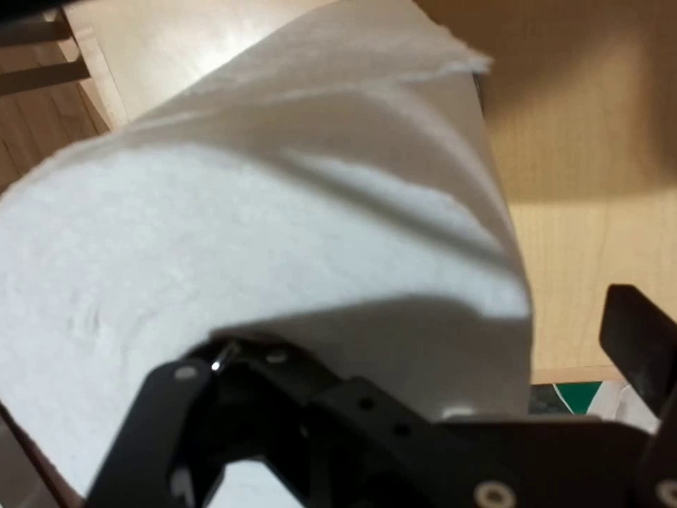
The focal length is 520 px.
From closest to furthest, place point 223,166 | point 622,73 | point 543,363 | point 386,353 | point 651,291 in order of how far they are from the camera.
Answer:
point 223,166 < point 386,353 < point 622,73 < point 651,291 < point 543,363

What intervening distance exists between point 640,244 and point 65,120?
1381 mm

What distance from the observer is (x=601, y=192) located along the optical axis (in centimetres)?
36.9

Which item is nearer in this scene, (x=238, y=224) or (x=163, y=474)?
(x=163, y=474)

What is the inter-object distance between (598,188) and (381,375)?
0.310 metres

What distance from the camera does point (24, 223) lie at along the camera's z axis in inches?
4.61

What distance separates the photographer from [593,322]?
41.2 cm

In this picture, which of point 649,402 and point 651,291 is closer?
point 649,402

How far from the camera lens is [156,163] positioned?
107 millimetres

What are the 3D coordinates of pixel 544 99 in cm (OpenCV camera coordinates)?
(14.4, -10.8, 35.2)

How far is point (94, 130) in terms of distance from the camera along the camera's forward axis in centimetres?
135.4

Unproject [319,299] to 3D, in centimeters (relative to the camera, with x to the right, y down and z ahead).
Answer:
(-0.4, 1.1, 12.0)

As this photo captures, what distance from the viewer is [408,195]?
0.359 ft

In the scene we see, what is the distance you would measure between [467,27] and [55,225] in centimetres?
31.0

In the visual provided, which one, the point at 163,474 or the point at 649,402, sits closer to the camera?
the point at 163,474

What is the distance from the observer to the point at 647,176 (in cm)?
35.8

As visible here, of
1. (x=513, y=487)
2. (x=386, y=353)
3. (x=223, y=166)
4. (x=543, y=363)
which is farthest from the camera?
(x=543, y=363)

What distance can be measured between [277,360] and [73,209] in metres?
0.054

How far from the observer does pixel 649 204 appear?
36.5 cm

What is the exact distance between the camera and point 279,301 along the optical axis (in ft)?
0.395

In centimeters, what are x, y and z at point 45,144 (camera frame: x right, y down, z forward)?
(-76.2, -28.4, 140.1)

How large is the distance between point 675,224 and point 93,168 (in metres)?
0.394

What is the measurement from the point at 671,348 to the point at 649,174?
28.6cm
